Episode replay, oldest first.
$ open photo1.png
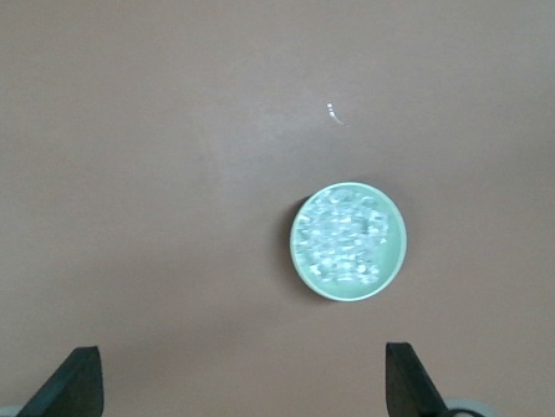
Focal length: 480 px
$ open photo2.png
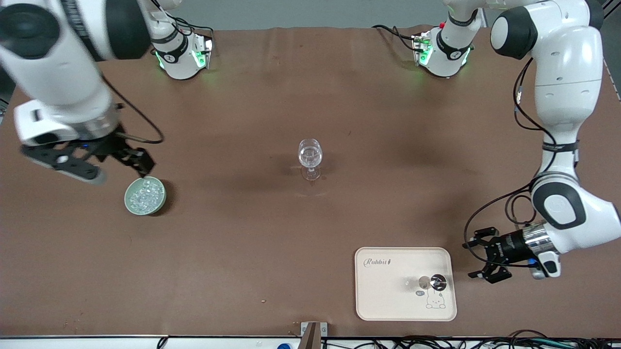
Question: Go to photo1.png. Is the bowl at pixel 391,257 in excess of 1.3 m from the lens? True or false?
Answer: False.

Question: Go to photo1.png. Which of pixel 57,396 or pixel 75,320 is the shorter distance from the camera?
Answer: Of pixel 57,396 and pixel 75,320, the lower depth value goes to pixel 57,396.

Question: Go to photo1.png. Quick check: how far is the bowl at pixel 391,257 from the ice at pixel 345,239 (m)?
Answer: Going straight from the bowl at pixel 391,257 to the ice at pixel 345,239 covers 0.057 m.

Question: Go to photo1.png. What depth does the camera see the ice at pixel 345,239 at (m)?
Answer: The distance between the lens and the ice at pixel 345,239 is 0.571 m.

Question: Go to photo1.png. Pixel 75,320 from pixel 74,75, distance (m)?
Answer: The segment joining pixel 75,320 and pixel 74,75 has a length of 0.282 m.

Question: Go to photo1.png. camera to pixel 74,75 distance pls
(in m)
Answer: The z-distance from the camera to pixel 74,75 is 0.547 m.

